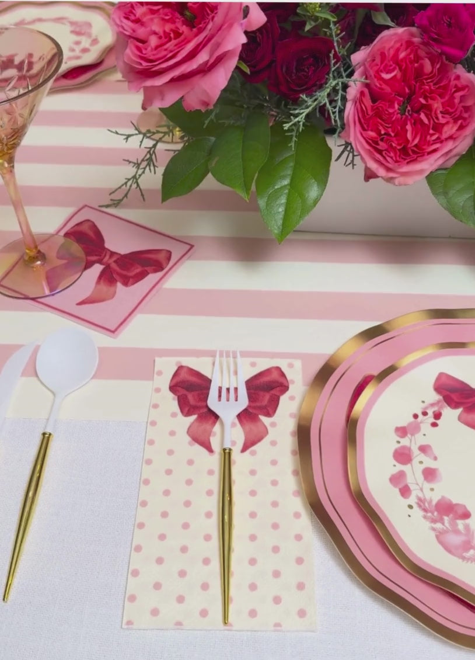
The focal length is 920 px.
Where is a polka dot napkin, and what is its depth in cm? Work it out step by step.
Position in the image: (194, 506)
Edges: (212, 360), (217, 627)
Span in pixels = sqrt((217 - 212)^2 + (627 - 360)^2) = 267 px
Real span: about 18.5 cm
Depth = focal length * real span / span in pixels = 920 * 18.5 / 267 = 63.7 cm
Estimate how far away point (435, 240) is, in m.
0.809
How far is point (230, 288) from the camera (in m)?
0.778
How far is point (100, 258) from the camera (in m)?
0.801
